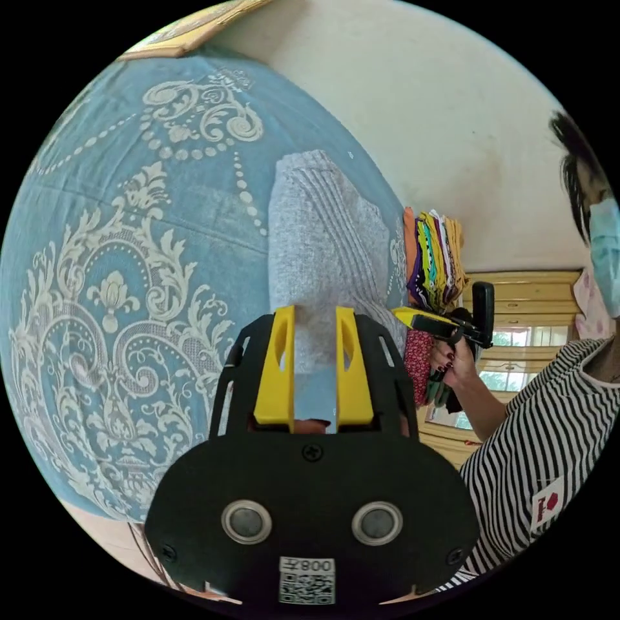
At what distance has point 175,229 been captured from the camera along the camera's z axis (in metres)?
0.18

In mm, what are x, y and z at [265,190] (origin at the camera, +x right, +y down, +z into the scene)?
(-82, -221, 268)

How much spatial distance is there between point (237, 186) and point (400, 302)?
74.5 cm

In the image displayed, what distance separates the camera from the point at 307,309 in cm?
23.9

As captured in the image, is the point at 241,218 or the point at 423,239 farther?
the point at 423,239

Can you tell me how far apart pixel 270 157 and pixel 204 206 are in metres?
0.18

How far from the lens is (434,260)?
0.75m

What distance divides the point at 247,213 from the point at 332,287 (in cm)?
18.0

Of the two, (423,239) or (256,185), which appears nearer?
(256,185)

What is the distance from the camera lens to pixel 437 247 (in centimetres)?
73.3

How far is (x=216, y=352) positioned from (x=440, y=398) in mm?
919

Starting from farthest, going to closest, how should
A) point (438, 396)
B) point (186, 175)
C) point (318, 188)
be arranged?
1. point (438, 396)
2. point (318, 188)
3. point (186, 175)

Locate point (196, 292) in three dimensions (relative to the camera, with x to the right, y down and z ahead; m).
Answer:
(-0.152, -0.031, 0.209)

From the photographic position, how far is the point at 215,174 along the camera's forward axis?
20.5cm

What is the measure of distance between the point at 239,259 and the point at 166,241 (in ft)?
0.35

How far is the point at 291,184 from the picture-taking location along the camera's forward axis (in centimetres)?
23.4

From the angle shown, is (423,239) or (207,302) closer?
(207,302)

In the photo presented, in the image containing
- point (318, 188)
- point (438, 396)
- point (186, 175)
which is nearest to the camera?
point (186, 175)

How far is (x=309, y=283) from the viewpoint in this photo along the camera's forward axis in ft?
0.78

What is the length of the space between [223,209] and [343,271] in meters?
0.21

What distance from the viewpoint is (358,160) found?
505 mm

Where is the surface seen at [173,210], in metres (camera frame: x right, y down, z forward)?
(-0.182, -0.139, 0.173)

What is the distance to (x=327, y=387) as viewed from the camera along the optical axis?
0.35 meters
